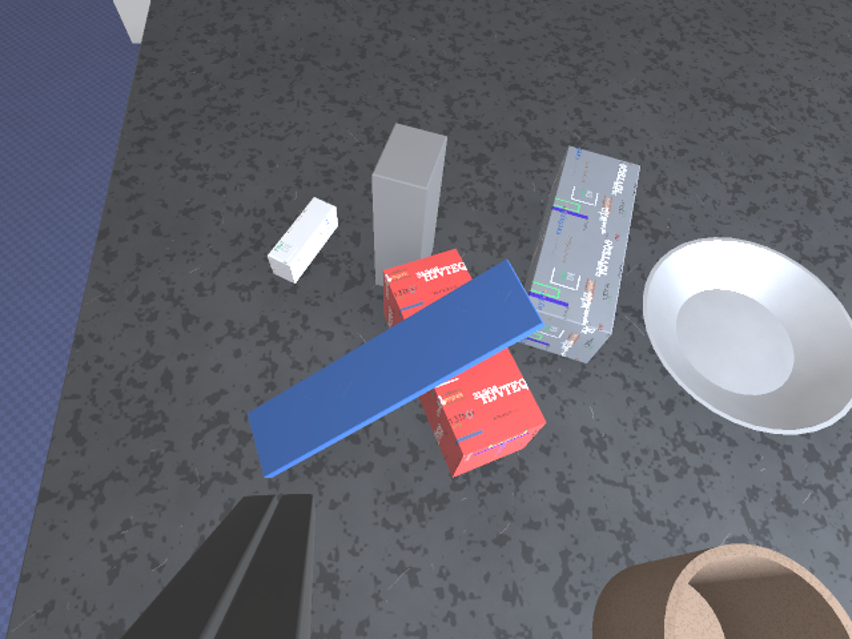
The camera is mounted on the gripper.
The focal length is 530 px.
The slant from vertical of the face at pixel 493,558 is 90°.
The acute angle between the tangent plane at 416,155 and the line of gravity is 90°.
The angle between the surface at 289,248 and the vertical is 90°.
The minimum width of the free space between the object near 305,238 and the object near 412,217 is 45 millimetres.
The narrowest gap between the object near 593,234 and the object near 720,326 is 24 millimetres.
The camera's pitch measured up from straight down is 28°.
